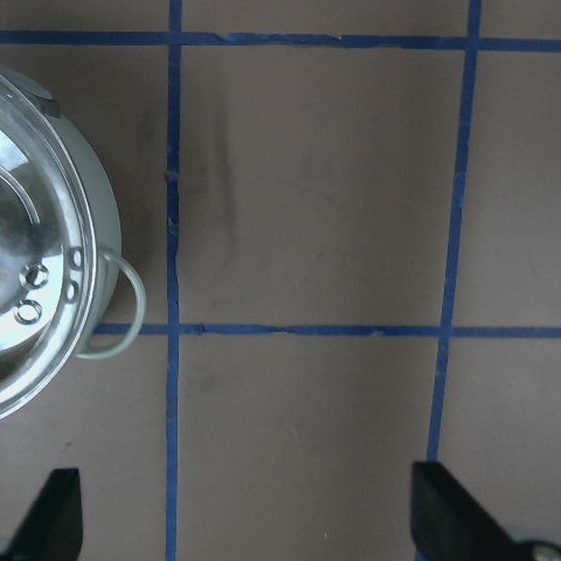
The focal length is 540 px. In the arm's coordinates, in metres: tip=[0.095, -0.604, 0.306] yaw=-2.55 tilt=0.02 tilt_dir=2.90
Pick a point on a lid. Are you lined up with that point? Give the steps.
Lid: pixel (2, 234)
Where the gripper would land: (213, 305)
Offset right in the picture ~ -0.154 m
Offset up in the picture ~ 0.067 m
Picture right, in the arm's axes = (cos(yaw), sin(yaw)) = (cos(-2.55), sin(-2.55)) = (-0.830, -0.558)
Picture up, in the arm's axes = (-sin(yaw), cos(yaw)) = (0.558, -0.830)
Move = offset right * picture right + offset up * picture up = -0.154 * (-0.830, -0.558) + 0.067 * (0.558, -0.830) = (0.165, 0.030) m
New position = tip + move = (0.095, -0.604) + (0.165, 0.030) = (0.260, -0.574) m
Length of the move = sqrt(0.165**2 + 0.030**2) = 0.168 m
Lined up (within 0.02 m)? 0.168 >= 0.02, so no
